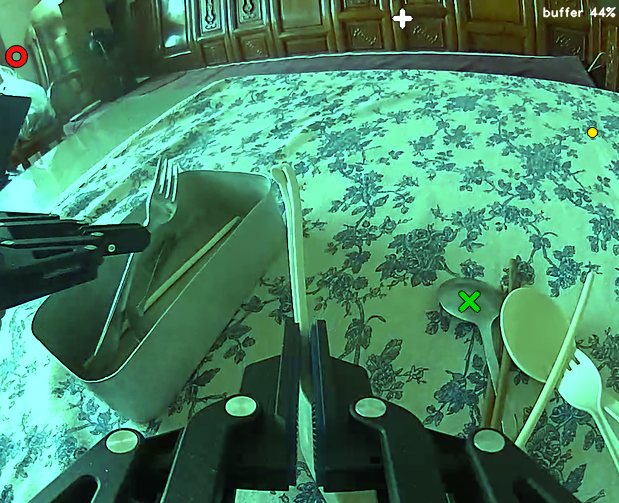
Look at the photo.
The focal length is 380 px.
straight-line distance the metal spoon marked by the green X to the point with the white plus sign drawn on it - 119.6cm
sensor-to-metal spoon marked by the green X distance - 23.5cm
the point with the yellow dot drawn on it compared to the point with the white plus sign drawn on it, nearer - the point with the yellow dot drawn on it
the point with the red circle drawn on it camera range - 146.7cm
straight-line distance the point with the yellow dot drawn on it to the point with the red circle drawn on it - 251.4cm
